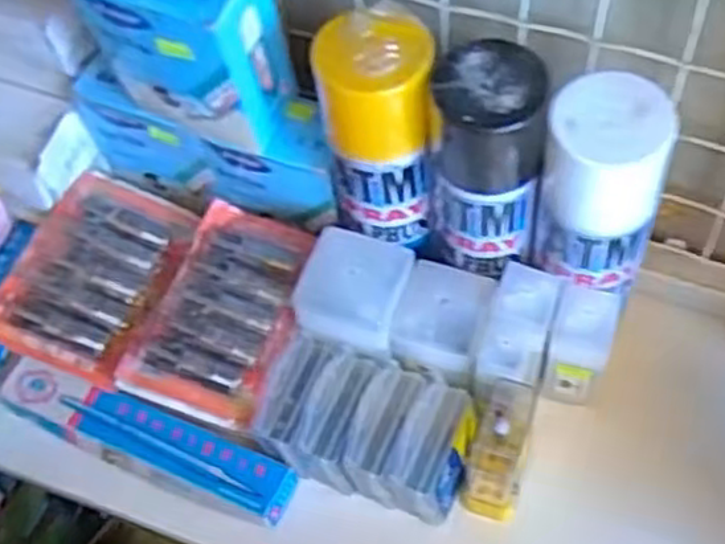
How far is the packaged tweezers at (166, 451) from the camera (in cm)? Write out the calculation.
Edges: (4, 378), (291, 499)
True size across the line of sight ≈ 20.3 cm
Size in pixels = √((291 - 4)² + (499 - 378)²) = 311 px
Focal length ≈ 890 px
Depth = focal length × true size / size in pixels = 890 × 20.3 / 311 = 58.1 cm
